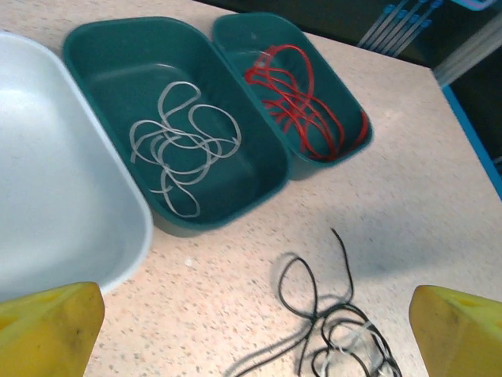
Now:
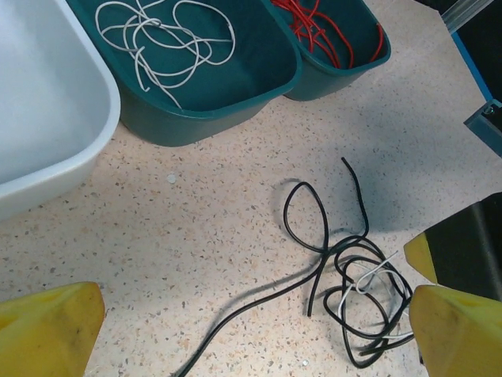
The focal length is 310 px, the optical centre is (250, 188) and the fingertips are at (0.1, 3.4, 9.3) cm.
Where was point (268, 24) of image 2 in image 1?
[265, 131]
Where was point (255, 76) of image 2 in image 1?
[255, 167]
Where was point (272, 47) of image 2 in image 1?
[269, 147]
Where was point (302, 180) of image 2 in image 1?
[296, 253]
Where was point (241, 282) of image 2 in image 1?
[244, 347]
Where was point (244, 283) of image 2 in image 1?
[245, 349]
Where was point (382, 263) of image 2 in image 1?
[365, 324]
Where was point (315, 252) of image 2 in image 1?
[306, 317]
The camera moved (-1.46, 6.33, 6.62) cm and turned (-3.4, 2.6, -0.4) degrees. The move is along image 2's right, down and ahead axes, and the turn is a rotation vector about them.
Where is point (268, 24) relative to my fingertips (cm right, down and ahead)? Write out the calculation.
In image 1: (265, 131)
Lens distortion: small
Without the rotation = (265, 131) rotated by (3.4, -2.6, 0.4) degrees = (251, 112)
Disparity in y = 112 − 24 = 88 px
Pixels from centre = 112 − 188 = -76 px
Depth = (focal length × move down − pixels from centre × move ahead) / disparity = (310 × 6.33 − (-76) × 6.62) / 88 = (1962.3 − (-503.12)) / 88 = 2465.42 / 88 = 28.0 cm
Right of the camera = (x − centre x) × depth / focal length = (268 − 250) × 28.0 / 310 = 1.6 cm
Down from the camera = (y − centre y) × depth / focal length = (24 − 188) × 28.0 / 310 = -14.8 cm
Offset = (right, down, depth) − fingertips = (1.6, -14.8, 28.0) − (0.1, 3.4, 9.3) = (1.5, -18.2, 18.7) cm
Is that point where the fingertips would close? no
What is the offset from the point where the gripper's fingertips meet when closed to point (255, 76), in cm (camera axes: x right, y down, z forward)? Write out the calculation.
In image 1: (255, 167)
Lens distortion: small
Without the rotation = (255, 167) rotated by (3.4, -2.6, 0.4) degrees = (241, 148)
Disparity in y = 148 − 76 = 72 px
Pixels from centre = 148 − 188 = -40 px
Depth = (focal length × move down − pixels from centre × move ahead) / disparity = (310 × 6.33 − (-40) × 6.62) / 72 = (1962.3 − (-264.8)) / 72 = 2227.1 / 72 = 30.9 cm
Right of the camera = (x − centre x) × depth / focal length = (255 − 250) × 30.9 / 310 = 0.5 cm
Down from the camera = (y − centre y) × depth / focal length = (76 − 188) × 30.9 / 310 = -11.2 cm
Offset = (right, down, depth) − fingertips = (0.5, -11.2, 30.9) − (0.1, 3.4, 9.3) = (0.4, -14.6, 21.6) cm
Is that point where the fingertips would close? no
